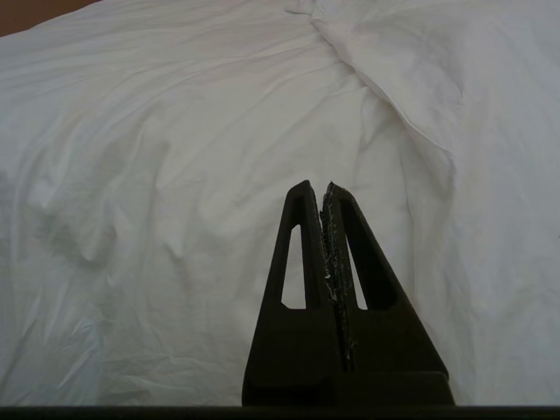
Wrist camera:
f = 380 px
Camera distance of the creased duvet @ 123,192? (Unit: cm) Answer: roughly 36.6 cm
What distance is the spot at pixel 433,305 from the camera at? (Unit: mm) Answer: roughly 284 mm
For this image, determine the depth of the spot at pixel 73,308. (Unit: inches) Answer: roughly 16.1 in
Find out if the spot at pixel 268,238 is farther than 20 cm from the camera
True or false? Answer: true
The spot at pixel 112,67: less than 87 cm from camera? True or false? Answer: true
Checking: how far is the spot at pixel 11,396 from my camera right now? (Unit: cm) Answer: roughly 40.7 cm
